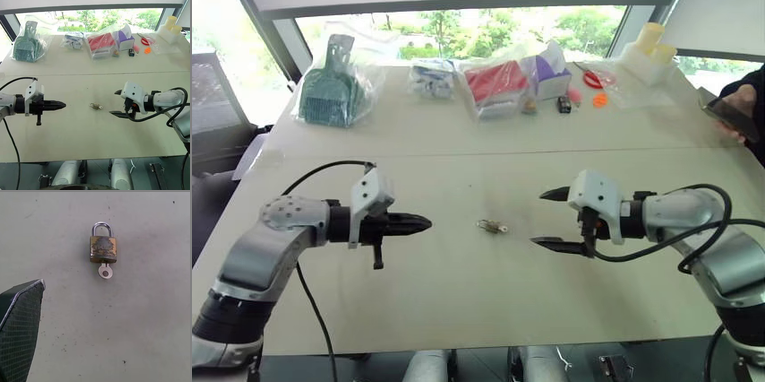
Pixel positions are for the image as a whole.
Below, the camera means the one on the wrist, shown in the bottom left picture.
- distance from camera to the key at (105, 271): 19.7 cm
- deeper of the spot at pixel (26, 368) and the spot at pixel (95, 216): the spot at pixel (95, 216)
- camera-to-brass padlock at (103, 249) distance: 19.6 cm
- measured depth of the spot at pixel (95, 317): 18.0 cm
